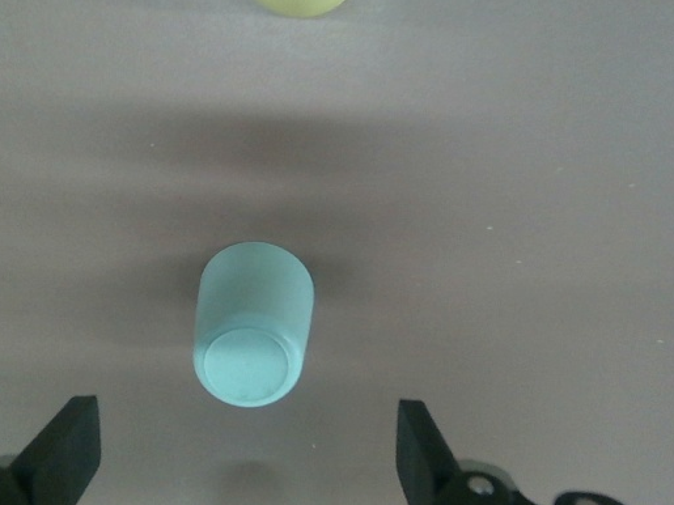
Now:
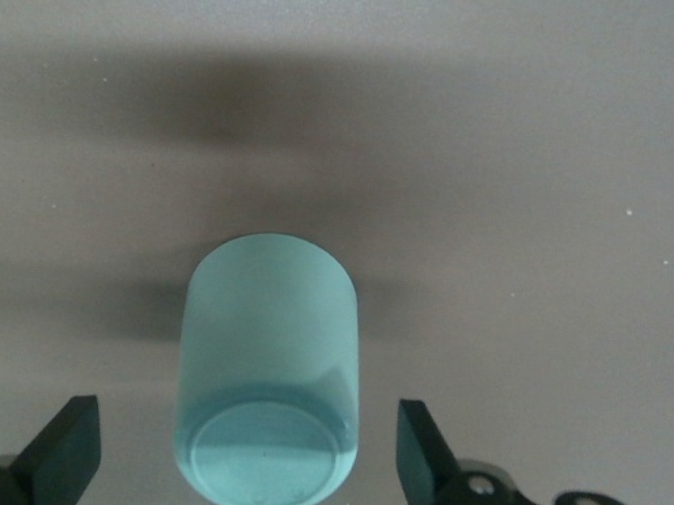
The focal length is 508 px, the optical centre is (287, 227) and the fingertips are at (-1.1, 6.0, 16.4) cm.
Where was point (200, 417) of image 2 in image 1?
[210, 338]
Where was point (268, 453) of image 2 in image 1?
[249, 363]
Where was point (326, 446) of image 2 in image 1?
[283, 358]
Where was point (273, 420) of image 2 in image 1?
[251, 340]
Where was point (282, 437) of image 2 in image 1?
[257, 352]
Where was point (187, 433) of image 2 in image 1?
[203, 349]
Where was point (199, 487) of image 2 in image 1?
[208, 385]
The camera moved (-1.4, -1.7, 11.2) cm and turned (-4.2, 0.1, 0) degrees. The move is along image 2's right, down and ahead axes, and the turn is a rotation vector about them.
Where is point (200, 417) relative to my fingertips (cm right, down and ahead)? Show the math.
Same point in image 1: (210, 338)
Lens distortion: small
Corrected for the turn = (210, 338) rotated by (4.2, -0.1, 0) degrees = (210, 300)
Disparity in y = 300 − 417 = -117 px
Pixels from centre = 300 − 227 = 73 px
Depth = (focal length × move down − pixels from centre × move ahead) / disparity = (508 × (-1.7) − 73 × 11.2) / (-117) = (-863.6 − 817.6) / (-117) = -1681.2 / (-117) = 14.4 cm
Right of the camera = (x − centre x) × depth / focal length = (200 − 287) × 14.4 / 508 = -2.5 cm
Down from the camera = (y − centre y) × depth / focal length = (417 − 227) × 14.4 / 508 = 5.4 cm
From the fingertips = (right, down, depth) − fingertips = (-2.5, 5.4, 14.4) − (-1.1, 6.0, 16.4) = (-1.4, -0.6, -2.0) cm
Between the fingers? yes
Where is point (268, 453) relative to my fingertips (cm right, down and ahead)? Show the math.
Same point in image 1: (249, 363)
Lens distortion: small
Corrected for the turn = (249, 363) rotated by (4.2, -0.1, 0) degrees = (249, 324)
Disparity in y = 324 − 453 = -129 px
Pixels from centre = 324 − 227 = 97 px
Depth = (focal length × move down − pixels from centre × move ahead) / disparity = (508 × (-1.7) − 97 × 11.2) / (-129) = (-863.6 − 1086.4) / (-129) = -1950 / (-129) = 15.1 cm
Right of the camera = (x − centre x) × depth / focal length = (268 − 287) × 15.1 / 508 = -0.6 cm
Down from the camera = (y − centre y) × depth / focal length = (453 − 227) × 15.1 / 508 = 6.7 cm
From the fingertips = (right, down, depth) − fingertips = (-0.6, 6.7, 15.1) − (-1.1, 6.0, 16.4) = (0.5, 0.7, -1.3) cm
Between the fingers? yes
